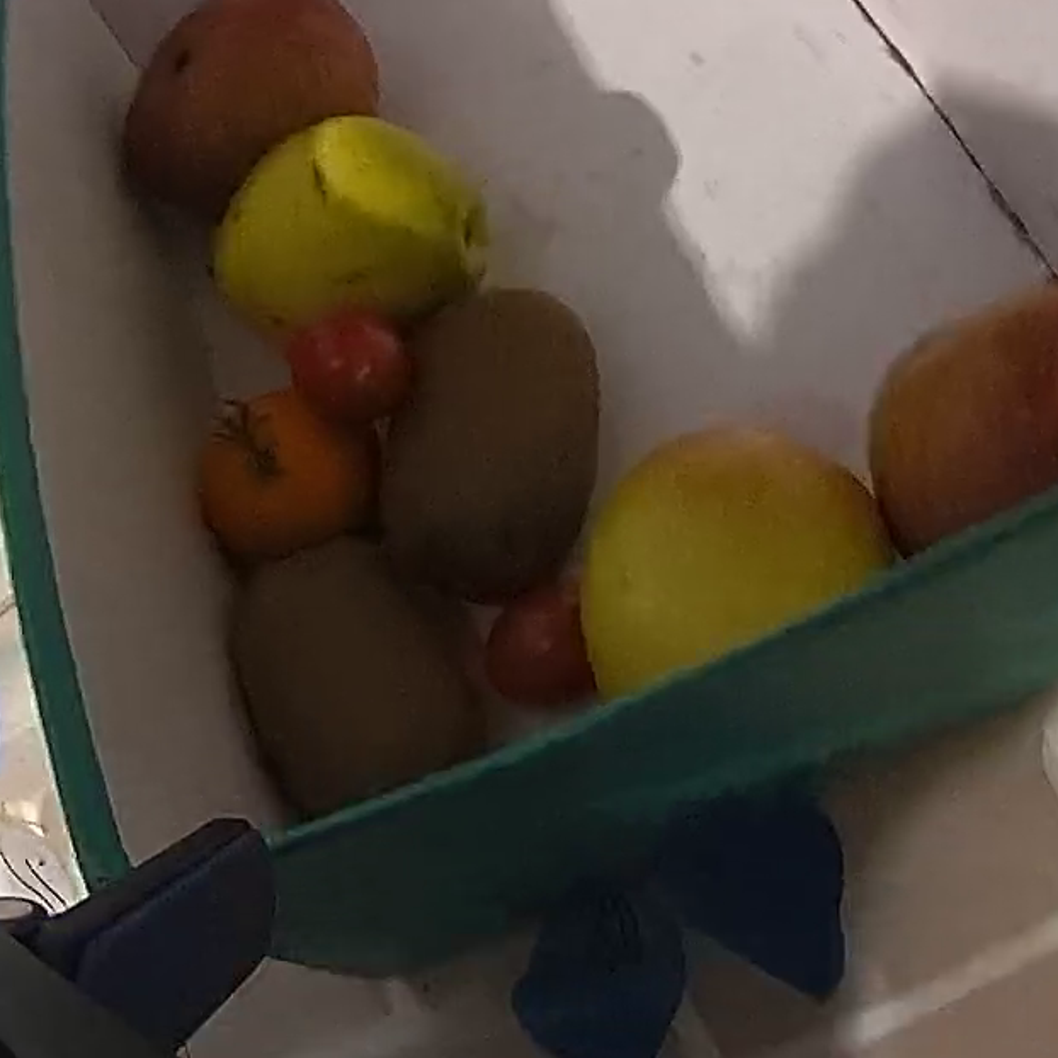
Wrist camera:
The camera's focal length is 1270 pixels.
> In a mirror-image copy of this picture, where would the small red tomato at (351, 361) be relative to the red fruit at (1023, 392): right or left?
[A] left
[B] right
B
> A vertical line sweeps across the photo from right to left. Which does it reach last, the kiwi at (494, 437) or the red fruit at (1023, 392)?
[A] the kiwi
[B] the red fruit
A
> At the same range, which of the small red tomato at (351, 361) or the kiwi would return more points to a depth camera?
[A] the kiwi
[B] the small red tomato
A
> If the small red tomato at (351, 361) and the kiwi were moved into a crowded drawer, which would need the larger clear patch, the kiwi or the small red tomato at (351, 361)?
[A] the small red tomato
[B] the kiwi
B
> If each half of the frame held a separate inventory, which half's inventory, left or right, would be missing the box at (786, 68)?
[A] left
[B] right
A
